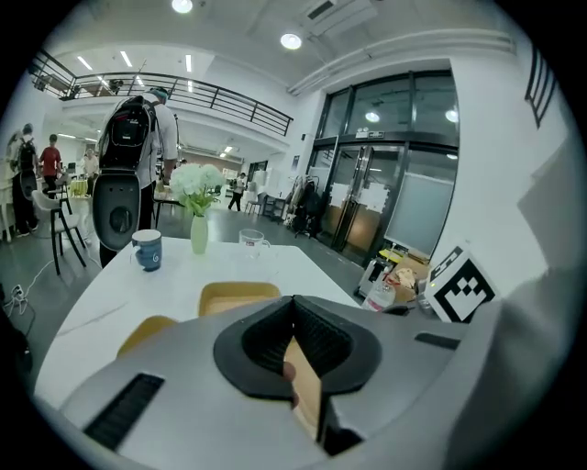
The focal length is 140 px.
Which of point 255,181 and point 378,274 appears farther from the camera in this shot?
point 255,181

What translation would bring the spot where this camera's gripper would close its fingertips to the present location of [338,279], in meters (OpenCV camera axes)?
(0.710, 0.684, 1.816)

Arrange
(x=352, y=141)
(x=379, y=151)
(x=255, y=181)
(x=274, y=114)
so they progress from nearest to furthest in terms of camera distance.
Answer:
1. (x=379, y=151)
2. (x=352, y=141)
3. (x=274, y=114)
4. (x=255, y=181)

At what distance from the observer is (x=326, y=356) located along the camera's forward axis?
2.43 inches

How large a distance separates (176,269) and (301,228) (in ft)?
10.769

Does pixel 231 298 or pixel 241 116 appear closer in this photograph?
pixel 231 298

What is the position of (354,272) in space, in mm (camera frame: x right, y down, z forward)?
(1137, 751, 2272)

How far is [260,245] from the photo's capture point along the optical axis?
44.2 centimetres

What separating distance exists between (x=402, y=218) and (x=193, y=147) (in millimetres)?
6004

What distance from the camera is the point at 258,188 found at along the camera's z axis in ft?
15.385

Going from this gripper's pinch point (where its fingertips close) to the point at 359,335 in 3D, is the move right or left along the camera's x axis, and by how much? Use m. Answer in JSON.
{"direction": "right", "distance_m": 0.023}

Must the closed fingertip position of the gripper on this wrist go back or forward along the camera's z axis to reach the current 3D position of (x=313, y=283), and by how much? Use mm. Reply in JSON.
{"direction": "forward", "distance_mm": 321}

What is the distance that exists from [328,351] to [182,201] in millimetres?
414

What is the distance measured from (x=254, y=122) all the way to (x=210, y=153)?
6.179ft

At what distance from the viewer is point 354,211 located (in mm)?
2739

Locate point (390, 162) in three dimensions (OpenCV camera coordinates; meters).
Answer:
(1.880, -1.282, 2.122)

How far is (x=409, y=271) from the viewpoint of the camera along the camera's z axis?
50.32 inches

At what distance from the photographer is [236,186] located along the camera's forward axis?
415.8 cm

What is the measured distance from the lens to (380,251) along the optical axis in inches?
76.80

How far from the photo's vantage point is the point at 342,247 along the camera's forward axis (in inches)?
115.53

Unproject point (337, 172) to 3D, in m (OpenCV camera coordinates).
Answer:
(1.127, -1.402, 3.113)

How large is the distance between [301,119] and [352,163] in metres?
2.393

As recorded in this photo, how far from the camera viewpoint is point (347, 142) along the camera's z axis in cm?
279.1

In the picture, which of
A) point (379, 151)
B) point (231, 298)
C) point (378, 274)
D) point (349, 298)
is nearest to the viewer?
point (231, 298)

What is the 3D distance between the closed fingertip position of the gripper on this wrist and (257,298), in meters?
0.235

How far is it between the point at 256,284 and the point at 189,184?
0.278 m

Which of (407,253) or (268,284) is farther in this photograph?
(407,253)
